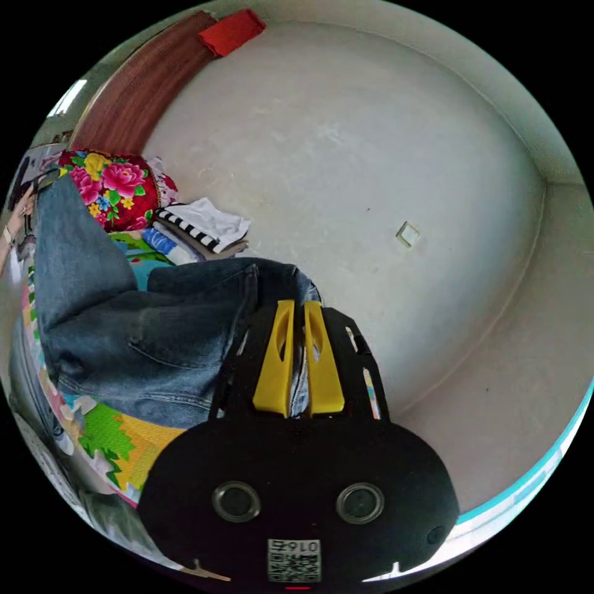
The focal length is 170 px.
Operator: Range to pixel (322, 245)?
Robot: 886 mm
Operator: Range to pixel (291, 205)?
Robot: 827 mm
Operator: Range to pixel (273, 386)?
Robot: 65 mm
